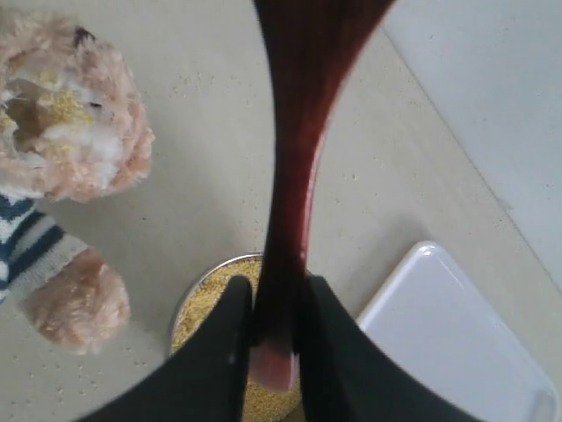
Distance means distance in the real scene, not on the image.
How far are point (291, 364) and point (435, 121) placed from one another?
47.5 cm

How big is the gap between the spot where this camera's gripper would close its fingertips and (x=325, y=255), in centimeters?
31.7

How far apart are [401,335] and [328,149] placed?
0.674 ft

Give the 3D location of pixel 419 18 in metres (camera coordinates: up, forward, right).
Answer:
(0.192, 0.479, 0.154)

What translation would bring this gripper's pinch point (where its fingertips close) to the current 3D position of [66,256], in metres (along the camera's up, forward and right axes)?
(-0.003, 0.120, -0.117)

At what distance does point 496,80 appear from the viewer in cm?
45.5

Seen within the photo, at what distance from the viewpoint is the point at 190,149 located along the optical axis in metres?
0.396

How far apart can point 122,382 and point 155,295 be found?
0.069 m

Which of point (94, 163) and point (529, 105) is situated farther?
point (529, 105)

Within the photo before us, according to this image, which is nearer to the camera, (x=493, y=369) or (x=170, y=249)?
(x=170, y=249)

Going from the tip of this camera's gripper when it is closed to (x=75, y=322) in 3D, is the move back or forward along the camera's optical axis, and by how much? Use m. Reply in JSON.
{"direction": "forward", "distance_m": 0.103}

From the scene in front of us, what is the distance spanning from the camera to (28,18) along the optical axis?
0.226 m

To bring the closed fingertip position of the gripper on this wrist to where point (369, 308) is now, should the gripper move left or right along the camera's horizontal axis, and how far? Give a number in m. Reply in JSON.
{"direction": "right", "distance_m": 0.090}

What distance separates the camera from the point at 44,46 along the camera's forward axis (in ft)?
0.737

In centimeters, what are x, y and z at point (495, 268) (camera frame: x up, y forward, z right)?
(-9.0, 52.0, 25.8)

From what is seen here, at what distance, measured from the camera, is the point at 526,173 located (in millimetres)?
495

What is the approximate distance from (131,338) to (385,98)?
1.195ft

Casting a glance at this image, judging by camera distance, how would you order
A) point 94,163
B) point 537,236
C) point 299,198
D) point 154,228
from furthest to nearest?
point 537,236, point 154,228, point 94,163, point 299,198

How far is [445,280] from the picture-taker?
0.482 metres

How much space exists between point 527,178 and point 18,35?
0.502 m

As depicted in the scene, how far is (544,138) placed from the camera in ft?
1.492

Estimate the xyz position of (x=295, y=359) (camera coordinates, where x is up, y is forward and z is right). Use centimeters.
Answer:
(-4.2, 11.0, 0.4)

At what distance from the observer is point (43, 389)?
0.319 metres

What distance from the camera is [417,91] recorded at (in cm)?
52.5

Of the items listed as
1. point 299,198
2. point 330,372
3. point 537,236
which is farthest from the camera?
point 537,236

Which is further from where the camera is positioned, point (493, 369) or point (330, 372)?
point (493, 369)

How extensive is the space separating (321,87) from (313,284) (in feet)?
0.160
